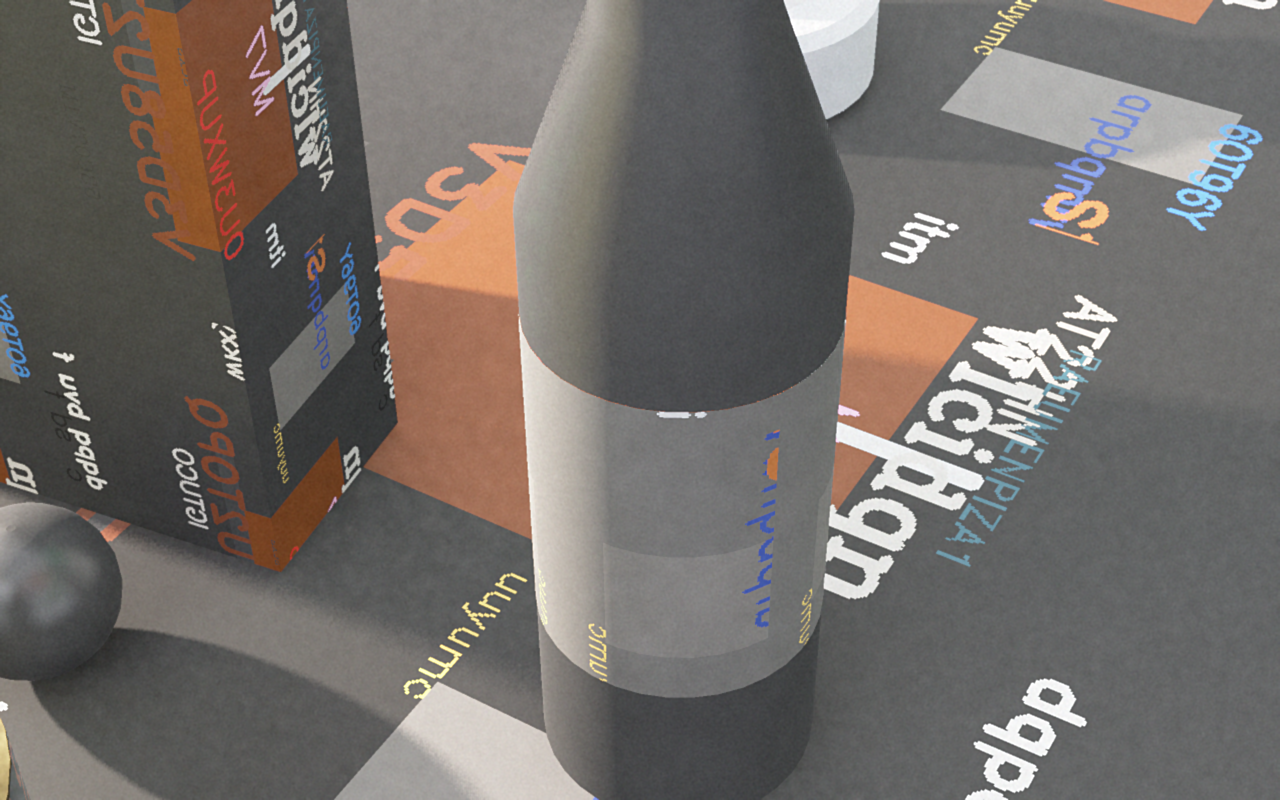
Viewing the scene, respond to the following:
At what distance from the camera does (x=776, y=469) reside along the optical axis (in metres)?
0.339

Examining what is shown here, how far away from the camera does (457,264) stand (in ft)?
1.798

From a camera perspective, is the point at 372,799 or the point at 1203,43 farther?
the point at 1203,43

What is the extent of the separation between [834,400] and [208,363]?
0.148m

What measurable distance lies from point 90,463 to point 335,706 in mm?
91

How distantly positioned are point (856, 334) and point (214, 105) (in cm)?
21.1

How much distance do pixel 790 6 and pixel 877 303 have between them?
0.113 m

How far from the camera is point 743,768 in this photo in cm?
39.2

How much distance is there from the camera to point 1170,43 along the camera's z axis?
64.0 cm

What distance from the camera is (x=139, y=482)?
0.454 m

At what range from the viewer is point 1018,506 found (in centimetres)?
47.0

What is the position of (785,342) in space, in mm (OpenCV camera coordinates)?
(25, -10, 320)

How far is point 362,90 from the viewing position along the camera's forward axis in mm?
621

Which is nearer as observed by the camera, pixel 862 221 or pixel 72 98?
pixel 72 98

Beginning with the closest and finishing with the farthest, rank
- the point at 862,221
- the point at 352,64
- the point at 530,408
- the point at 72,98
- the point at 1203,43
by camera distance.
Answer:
the point at 530,408 → the point at 72,98 → the point at 352,64 → the point at 862,221 → the point at 1203,43

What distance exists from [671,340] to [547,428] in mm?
40

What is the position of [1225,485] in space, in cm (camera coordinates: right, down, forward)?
(14.8, 2.2, 47.5)

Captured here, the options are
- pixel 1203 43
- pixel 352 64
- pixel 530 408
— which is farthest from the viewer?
pixel 1203 43

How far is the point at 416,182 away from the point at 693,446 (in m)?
0.274

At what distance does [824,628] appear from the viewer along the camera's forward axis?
44.0 centimetres

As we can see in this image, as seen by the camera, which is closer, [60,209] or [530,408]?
[530,408]

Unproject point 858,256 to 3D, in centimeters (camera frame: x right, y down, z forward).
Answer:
(6.4, -4.2, 55.0)

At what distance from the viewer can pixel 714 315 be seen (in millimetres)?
310
